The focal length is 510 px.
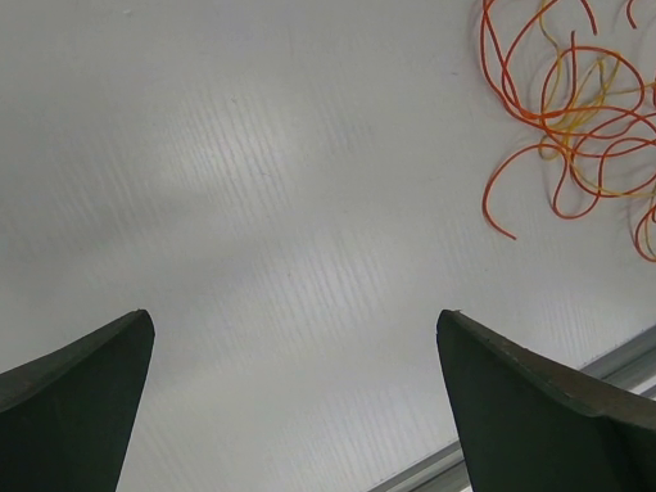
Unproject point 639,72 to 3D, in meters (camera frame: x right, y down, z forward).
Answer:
(0.201, -0.112, 0.340)

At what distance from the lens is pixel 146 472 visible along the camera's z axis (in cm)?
26.3

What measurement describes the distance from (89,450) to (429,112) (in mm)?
249

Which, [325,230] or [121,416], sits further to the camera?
[325,230]

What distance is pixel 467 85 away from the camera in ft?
0.972

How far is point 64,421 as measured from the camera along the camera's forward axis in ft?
0.294

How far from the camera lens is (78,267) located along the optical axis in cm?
23.5

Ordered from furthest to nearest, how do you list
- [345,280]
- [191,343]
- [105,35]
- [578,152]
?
[578,152]
[345,280]
[191,343]
[105,35]

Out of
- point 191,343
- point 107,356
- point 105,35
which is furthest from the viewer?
point 191,343

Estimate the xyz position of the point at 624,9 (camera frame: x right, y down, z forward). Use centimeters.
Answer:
(18.4, -14.7, 32.7)

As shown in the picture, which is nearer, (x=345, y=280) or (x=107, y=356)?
(x=107, y=356)

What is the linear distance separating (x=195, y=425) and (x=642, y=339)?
0.335 metres

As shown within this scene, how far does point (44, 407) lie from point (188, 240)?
0.571ft

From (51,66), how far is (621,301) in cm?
39.0

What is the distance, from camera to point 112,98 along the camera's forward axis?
23.0 centimetres

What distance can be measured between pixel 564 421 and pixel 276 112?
21.4 centimetres

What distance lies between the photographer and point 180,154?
245 millimetres

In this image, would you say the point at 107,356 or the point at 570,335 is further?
the point at 570,335

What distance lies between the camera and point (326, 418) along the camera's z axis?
29.9cm

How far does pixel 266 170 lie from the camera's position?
0.858 ft

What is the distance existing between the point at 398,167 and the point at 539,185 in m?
0.102

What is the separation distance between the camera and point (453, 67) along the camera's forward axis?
0.291 metres

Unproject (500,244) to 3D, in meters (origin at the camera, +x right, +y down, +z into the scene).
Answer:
(0.106, 0.000, 0.323)
